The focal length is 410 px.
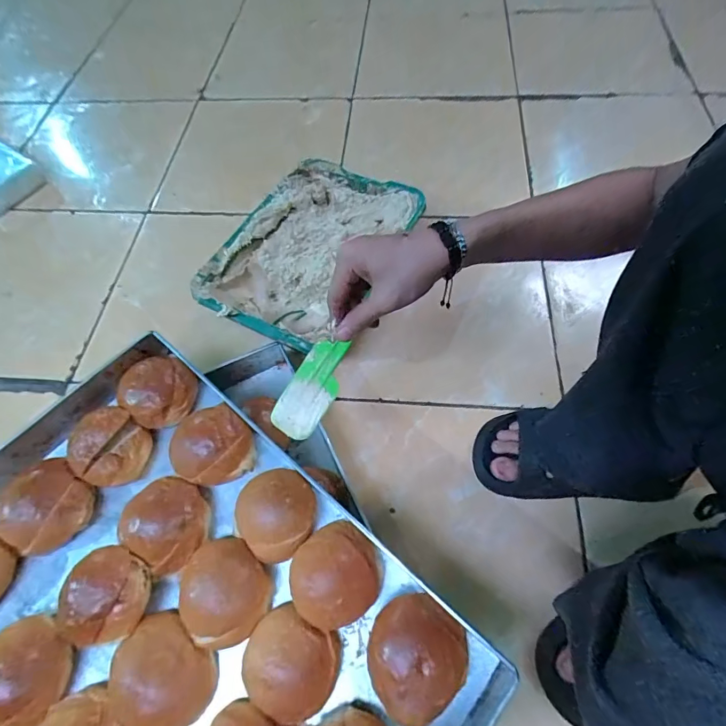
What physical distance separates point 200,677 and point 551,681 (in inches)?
14.85

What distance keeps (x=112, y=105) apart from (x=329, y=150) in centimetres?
54.8

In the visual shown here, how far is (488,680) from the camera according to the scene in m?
0.429

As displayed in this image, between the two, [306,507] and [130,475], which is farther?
[130,475]

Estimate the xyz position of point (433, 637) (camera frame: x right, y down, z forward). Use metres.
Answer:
(0.070, 0.270, 0.407)

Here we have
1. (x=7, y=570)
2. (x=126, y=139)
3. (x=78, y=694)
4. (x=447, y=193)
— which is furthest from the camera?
(x=126, y=139)

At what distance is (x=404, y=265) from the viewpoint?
34.8 centimetres

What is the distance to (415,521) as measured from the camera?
1.831 ft

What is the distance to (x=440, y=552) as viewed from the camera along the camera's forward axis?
538 millimetres

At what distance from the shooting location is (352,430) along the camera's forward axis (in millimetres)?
624

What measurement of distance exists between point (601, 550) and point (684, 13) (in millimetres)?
1464

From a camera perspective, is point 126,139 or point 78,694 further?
point 126,139

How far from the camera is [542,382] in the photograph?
64.2 cm

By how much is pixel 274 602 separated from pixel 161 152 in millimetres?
1131

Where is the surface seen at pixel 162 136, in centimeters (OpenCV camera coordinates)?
(-51.1, -57.4, 104.8)

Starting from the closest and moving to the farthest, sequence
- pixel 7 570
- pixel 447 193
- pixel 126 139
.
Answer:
pixel 7 570 < pixel 447 193 < pixel 126 139

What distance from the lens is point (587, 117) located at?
0.923 m

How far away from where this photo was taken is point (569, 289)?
717mm

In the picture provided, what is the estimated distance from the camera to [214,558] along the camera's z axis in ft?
1.500

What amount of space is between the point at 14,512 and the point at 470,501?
1.888 feet

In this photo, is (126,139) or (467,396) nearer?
(467,396)

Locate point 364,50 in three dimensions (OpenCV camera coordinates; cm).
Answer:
(0.5, -84.0, 110.9)

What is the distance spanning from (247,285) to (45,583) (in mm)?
493
